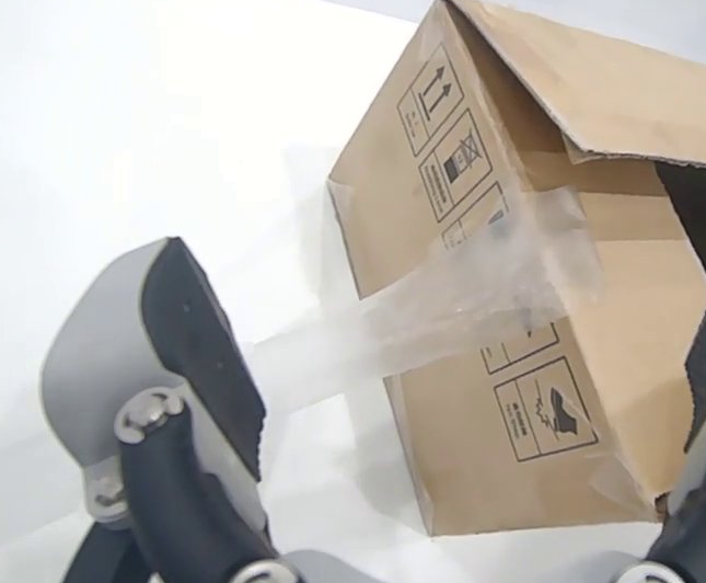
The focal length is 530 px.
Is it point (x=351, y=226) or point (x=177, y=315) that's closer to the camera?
Point (x=177, y=315).

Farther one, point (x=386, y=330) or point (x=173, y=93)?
Point (x=173, y=93).

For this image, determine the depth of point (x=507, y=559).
Approx. 307 mm.

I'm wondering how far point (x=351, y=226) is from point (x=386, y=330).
Approx. 154 mm.

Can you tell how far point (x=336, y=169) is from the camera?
Approx. 345 mm.

